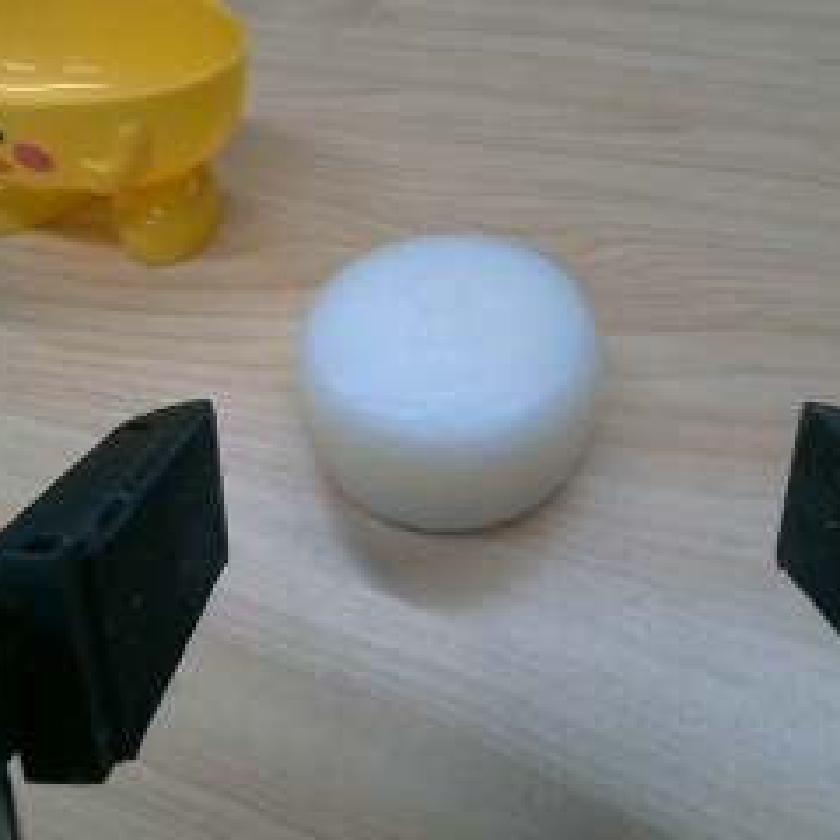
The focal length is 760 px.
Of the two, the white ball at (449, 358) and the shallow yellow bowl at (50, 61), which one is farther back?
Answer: The shallow yellow bowl.
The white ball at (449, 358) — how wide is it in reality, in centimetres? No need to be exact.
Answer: 6 centimetres.
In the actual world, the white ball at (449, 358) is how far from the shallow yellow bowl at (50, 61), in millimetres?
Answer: 193 millimetres.
